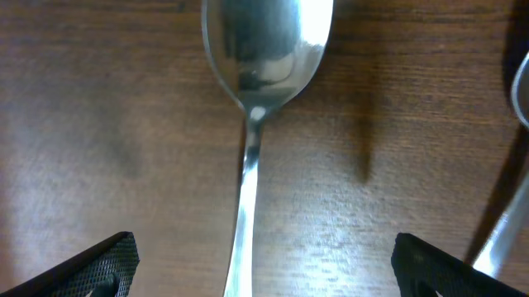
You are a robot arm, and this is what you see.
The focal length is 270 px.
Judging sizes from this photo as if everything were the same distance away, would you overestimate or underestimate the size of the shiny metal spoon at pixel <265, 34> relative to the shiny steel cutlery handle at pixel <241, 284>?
Overestimate
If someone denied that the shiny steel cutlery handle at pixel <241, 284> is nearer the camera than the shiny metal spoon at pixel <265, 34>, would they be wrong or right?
Right
